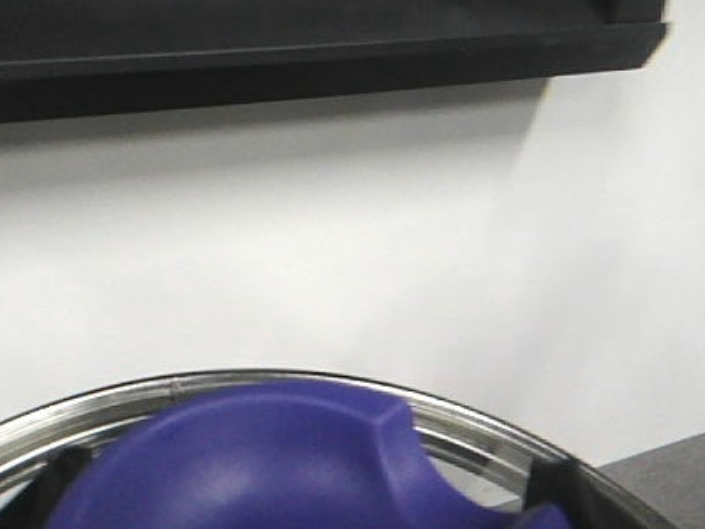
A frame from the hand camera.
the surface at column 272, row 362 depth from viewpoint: 0.481 meters.
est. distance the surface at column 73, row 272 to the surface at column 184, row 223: 0.058 meters.
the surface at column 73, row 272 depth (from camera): 0.409 meters.
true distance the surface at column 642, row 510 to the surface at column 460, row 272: 0.281 meters.
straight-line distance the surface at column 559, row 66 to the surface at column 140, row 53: 0.207 meters.
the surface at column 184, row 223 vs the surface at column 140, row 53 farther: The surface at column 184, row 223.
